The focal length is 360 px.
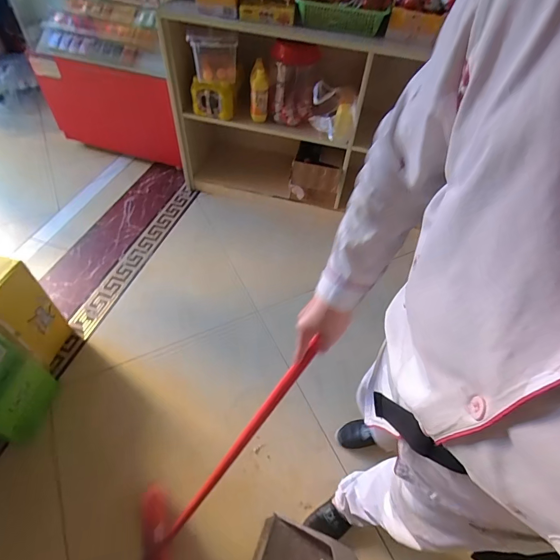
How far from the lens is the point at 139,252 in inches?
64.71

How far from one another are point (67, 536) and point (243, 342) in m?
0.83

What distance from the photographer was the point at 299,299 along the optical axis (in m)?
1.54

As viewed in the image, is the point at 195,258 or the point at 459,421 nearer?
the point at 459,421

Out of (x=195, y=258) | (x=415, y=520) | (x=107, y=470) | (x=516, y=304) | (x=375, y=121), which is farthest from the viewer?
(x=195, y=258)

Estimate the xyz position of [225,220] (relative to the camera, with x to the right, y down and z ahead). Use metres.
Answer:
(-0.267, -0.291, 1.742)

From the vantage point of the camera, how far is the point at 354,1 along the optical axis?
1272 mm

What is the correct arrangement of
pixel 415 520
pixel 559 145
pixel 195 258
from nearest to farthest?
pixel 559 145 → pixel 415 520 → pixel 195 258

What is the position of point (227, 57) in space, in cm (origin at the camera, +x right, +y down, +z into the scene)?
(-21.1, -89.6, 143.0)

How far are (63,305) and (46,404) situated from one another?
1.410ft

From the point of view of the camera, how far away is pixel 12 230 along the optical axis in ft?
6.57

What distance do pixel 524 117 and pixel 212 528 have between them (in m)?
1.16

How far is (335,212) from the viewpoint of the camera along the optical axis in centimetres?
180.0

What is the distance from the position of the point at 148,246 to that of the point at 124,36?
1.02 metres

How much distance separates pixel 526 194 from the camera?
0.654 ft

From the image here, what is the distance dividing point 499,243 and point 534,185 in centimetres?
3.7

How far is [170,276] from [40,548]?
100.5 centimetres

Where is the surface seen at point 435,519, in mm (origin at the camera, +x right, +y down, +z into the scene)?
(251, 388, 577)

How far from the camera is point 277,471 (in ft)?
3.73

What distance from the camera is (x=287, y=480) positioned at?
3.701ft

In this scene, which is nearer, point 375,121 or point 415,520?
point 415,520

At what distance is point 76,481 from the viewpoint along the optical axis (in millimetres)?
1208

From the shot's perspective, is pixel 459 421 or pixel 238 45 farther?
pixel 238 45
